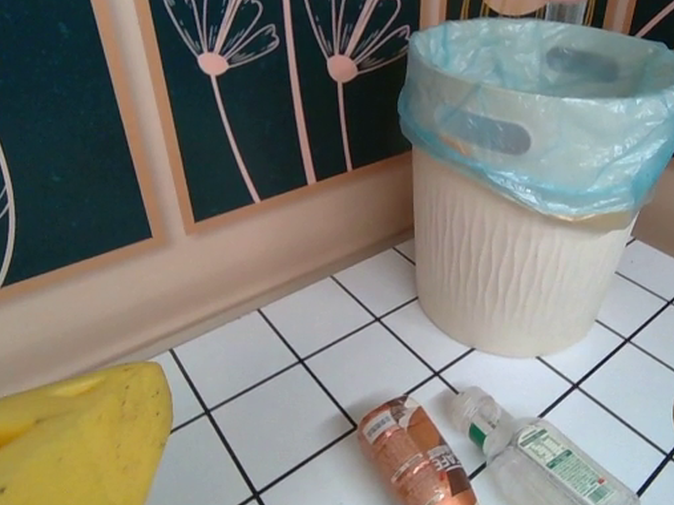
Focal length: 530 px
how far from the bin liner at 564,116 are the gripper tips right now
It measures 31.6 centimetres.
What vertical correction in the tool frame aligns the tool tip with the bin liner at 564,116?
You'd move 4.2 centimetres down.
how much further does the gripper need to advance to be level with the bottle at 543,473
About 18.9 centimetres.
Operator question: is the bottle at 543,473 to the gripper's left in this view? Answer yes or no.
No.
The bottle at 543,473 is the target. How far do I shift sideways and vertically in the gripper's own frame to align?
The gripper should go 9.3 centimetres right and 28.5 centimetres down.
